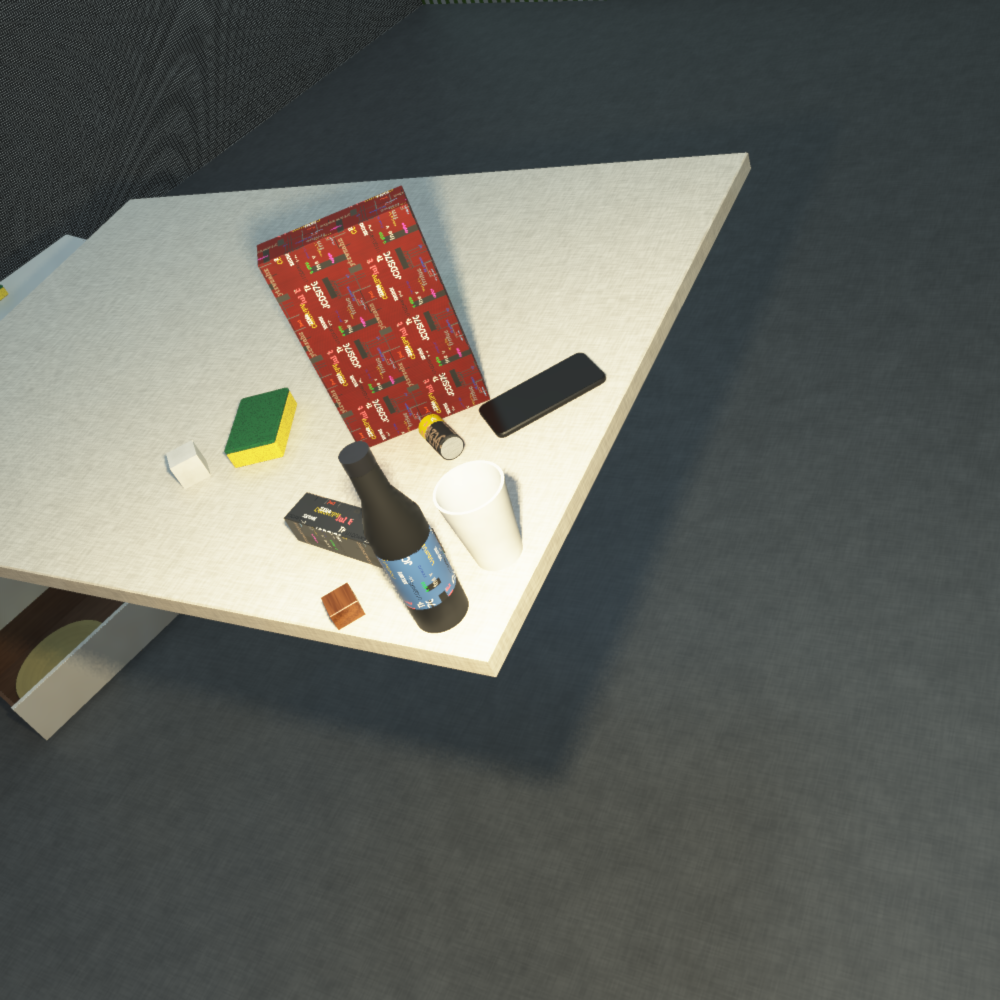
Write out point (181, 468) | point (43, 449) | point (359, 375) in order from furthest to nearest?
1. point (43, 449)
2. point (181, 468)
3. point (359, 375)

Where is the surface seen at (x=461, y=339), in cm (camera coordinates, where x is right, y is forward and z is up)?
(-4.6, 128.7, 19.3)

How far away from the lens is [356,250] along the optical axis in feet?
3.895

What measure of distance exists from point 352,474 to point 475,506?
8.21 inches

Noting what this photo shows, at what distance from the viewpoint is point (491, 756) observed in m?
2.025

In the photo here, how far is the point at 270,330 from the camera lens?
165.9 cm

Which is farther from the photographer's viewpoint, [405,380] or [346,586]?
[405,380]

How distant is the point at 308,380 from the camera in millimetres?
1522

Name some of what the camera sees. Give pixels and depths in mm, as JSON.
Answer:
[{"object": "cup", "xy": [484, 523], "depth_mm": 1075}, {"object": "phone", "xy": [541, 394], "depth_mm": 1312}]

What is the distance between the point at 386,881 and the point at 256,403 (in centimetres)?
93.7

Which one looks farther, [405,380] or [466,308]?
[466,308]

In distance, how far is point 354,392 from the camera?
1304mm

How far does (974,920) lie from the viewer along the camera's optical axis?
155.5cm

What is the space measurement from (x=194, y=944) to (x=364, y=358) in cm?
124.7

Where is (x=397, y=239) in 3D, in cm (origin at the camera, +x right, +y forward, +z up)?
(-11.4, 118.8, 29.0)

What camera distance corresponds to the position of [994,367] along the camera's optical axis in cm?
231.7

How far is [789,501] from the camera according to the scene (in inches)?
87.99

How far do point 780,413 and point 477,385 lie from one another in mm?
1284
